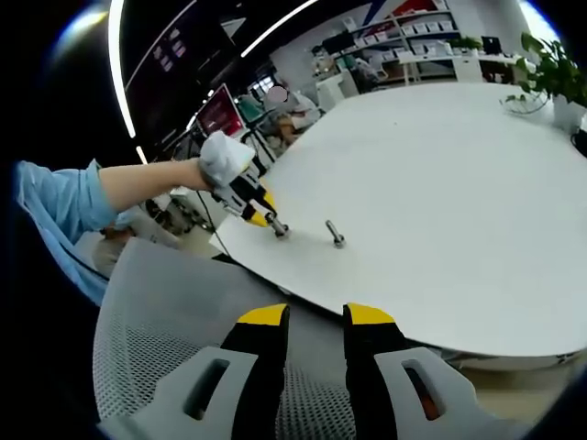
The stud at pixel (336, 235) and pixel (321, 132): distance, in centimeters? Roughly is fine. Around 64 cm.
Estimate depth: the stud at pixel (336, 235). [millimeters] Around 320 mm.
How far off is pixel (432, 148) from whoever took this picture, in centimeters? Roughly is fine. Close to 38 cm.
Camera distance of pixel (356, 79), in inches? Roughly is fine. Somewhere near 130 in.
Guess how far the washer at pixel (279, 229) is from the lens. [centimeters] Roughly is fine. 42 cm or so.
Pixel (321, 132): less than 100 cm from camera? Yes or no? Yes
